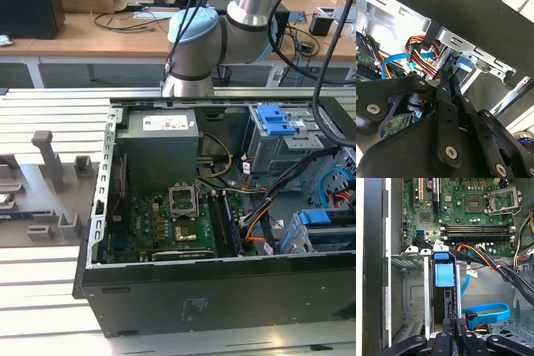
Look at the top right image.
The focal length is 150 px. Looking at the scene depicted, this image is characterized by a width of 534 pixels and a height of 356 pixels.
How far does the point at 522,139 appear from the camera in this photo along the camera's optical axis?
16.47 inches

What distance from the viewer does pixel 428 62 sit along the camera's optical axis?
159mm

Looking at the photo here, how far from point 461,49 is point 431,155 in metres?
0.095

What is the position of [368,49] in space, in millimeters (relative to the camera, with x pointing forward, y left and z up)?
(229, 123, 64)

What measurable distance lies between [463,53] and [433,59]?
85mm

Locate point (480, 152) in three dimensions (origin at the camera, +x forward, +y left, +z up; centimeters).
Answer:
(7.9, -1.9, -3.4)

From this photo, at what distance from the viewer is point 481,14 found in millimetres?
111

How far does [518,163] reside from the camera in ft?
0.299

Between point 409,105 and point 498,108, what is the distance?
10.6 centimetres

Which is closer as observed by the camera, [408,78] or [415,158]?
[415,158]

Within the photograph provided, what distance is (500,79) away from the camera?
201 millimetres

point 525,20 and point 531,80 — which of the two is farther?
point 531,80

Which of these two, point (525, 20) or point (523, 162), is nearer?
point (523, 162)

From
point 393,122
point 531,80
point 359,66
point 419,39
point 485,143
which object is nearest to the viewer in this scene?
point 485,143

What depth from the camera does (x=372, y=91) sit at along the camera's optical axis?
81 mm

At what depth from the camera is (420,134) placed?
0.250ft

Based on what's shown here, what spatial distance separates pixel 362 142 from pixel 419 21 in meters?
0.098

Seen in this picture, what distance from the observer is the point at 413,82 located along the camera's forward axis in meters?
0.109

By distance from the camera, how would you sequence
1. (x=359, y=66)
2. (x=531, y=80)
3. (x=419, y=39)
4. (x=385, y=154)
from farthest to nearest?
(x=359, y=66) → (x=419, y=39) → (x=531, y=80) → (x=385, y=154)

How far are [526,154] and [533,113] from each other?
0.345 m

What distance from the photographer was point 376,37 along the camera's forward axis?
11.67 inches

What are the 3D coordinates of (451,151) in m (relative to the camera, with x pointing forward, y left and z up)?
(0.068, -0.003, -0.029)

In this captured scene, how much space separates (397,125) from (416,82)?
0.344 metres
